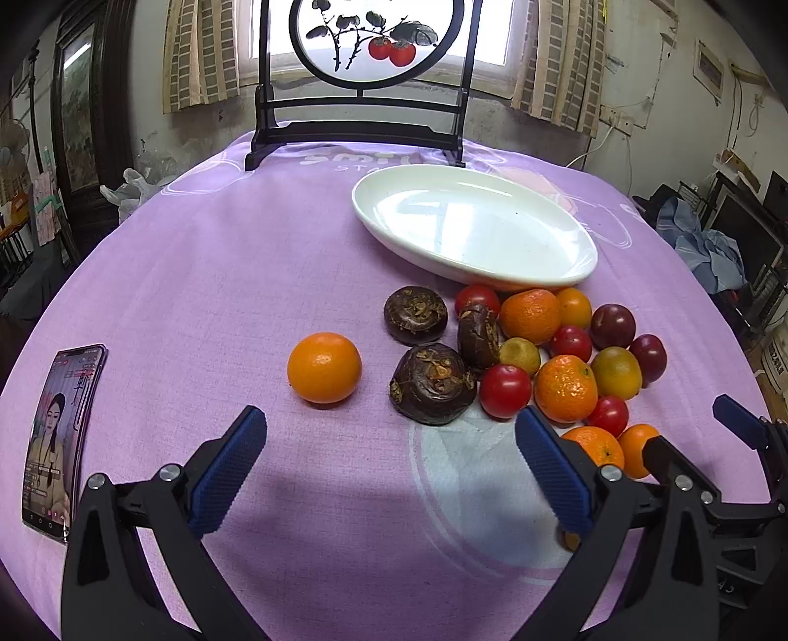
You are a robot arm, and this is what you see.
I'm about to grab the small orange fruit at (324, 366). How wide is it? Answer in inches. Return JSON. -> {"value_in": 1.5}
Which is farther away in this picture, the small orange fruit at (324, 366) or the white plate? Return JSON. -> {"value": "white plate"}
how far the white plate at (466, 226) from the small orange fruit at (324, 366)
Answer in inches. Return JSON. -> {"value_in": 9.0}
